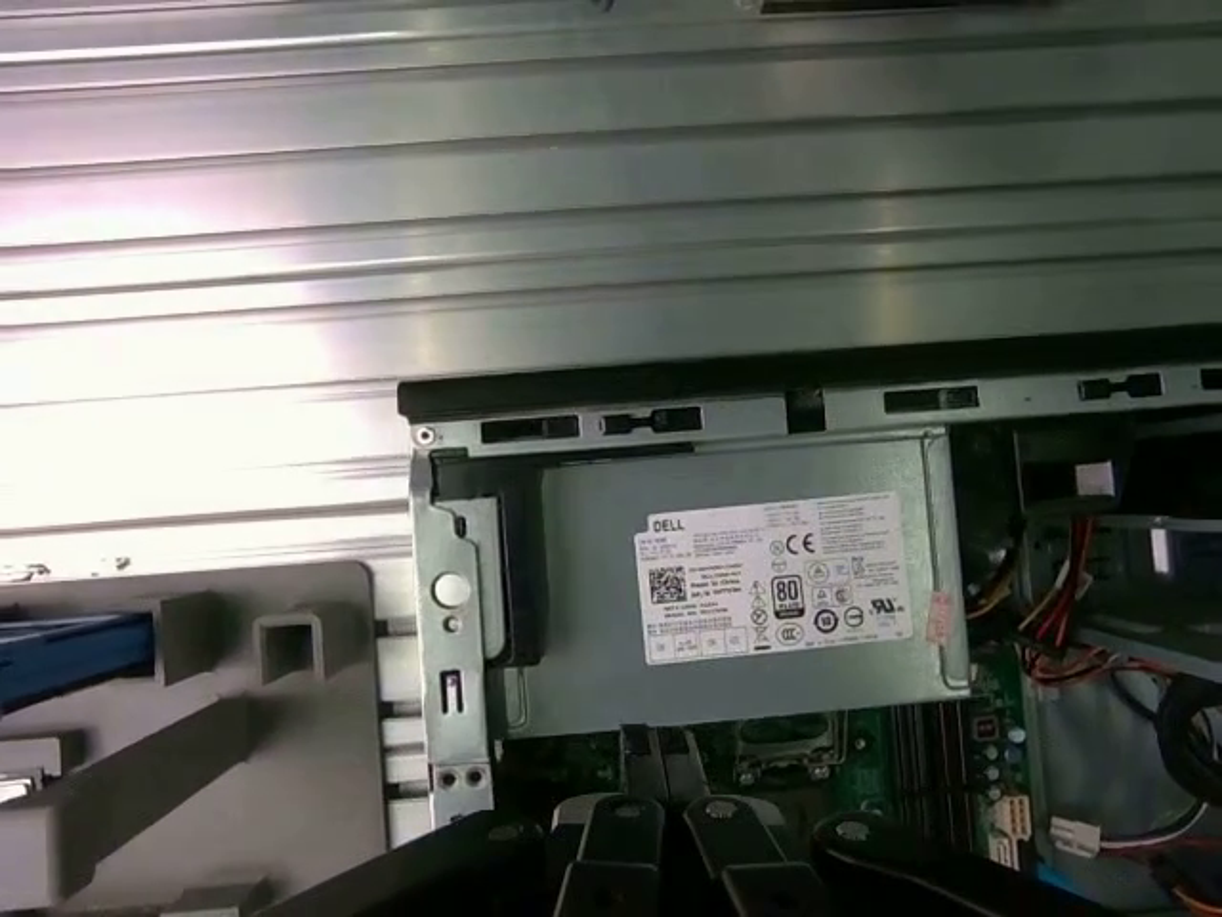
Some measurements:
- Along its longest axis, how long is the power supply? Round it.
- around 5 in
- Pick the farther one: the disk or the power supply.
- The disk is the more distant one.
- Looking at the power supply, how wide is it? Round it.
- I'd estimate 3 in.
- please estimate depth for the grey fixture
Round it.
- It's 13 in away.
